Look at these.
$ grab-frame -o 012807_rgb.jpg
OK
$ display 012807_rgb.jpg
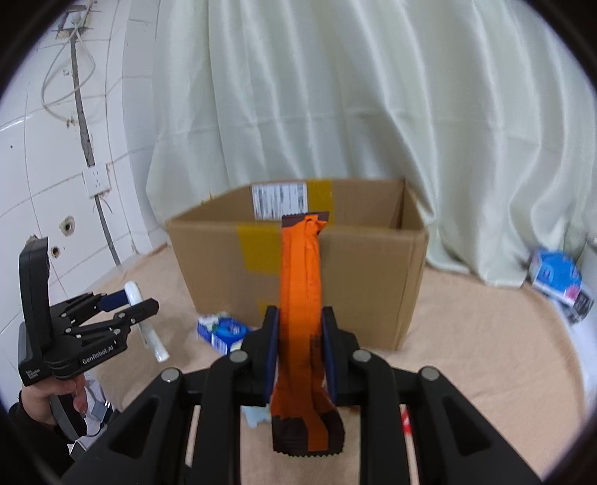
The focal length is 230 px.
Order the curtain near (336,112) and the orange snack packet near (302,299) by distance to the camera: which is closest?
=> orange snack packet
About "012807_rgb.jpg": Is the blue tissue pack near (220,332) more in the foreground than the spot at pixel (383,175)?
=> Yes.
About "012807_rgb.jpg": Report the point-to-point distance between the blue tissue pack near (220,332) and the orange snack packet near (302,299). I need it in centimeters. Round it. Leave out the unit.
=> 20
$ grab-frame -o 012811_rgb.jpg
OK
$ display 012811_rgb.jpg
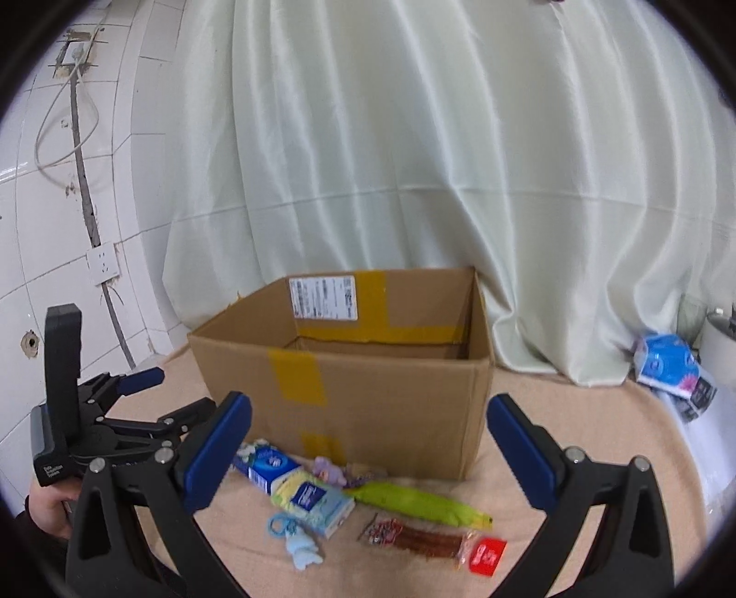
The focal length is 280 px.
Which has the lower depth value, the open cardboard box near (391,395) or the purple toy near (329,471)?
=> open cardboard box
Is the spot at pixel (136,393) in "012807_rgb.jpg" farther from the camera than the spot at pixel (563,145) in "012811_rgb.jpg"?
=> No.
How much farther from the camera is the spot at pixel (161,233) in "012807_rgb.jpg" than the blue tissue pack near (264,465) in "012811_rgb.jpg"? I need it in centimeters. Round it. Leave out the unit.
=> 35
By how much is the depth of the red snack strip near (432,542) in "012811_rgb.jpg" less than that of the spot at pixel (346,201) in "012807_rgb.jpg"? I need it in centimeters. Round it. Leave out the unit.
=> 24
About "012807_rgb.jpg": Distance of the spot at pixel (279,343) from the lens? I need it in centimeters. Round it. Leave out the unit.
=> 10
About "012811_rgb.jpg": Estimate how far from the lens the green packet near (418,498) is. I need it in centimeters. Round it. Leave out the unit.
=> 23
